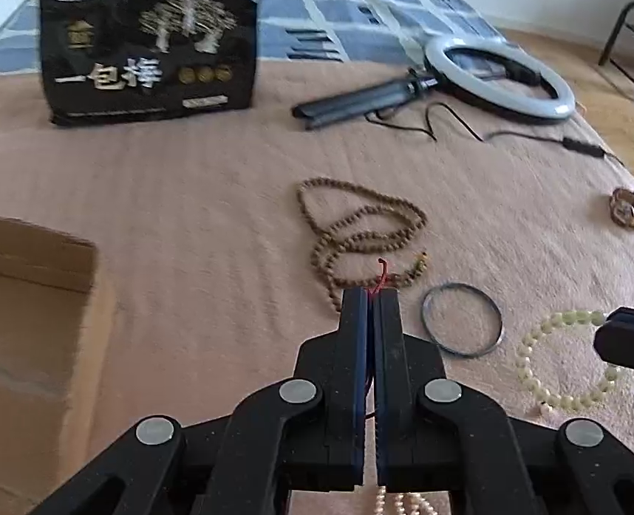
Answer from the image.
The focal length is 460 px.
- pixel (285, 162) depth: 17.4 inches.
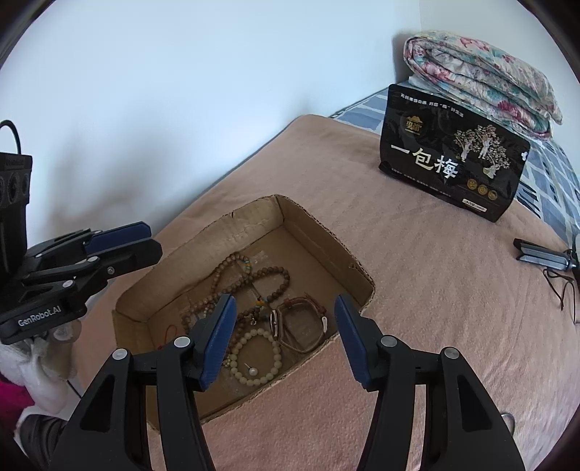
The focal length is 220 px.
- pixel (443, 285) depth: 8.5 inches.
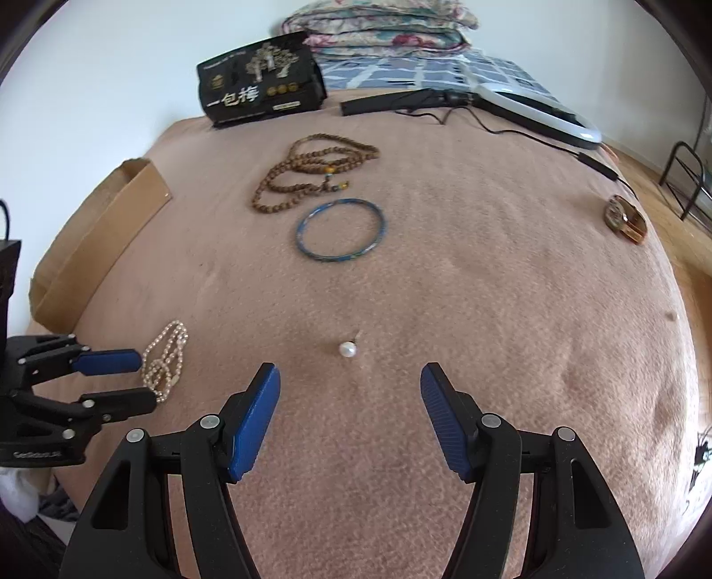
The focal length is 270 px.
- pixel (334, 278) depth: 7.2 inches.
